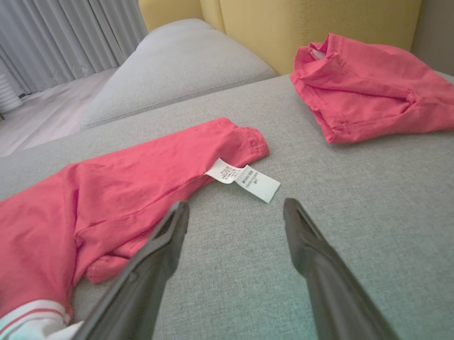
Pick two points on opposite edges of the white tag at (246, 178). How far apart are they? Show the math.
Real size ≈ 6.1 cm
Opposite edges: (213, 164), (275, 192)
Size in pixels = sqrt((275 - 213)^2 + (192 - 164)^2) = 68 px
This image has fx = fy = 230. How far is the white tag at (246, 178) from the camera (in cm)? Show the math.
Distance = focal length * real size / size in pixels = 230 * 6.1 / 68 = 20.6 cm
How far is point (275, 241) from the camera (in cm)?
16.5
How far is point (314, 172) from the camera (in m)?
0.202
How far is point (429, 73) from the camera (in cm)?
25.5
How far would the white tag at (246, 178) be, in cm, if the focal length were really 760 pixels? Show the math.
Distance = focal length * real size / size in pixels = 760 * 6.1 / 68 = 68.2 cm
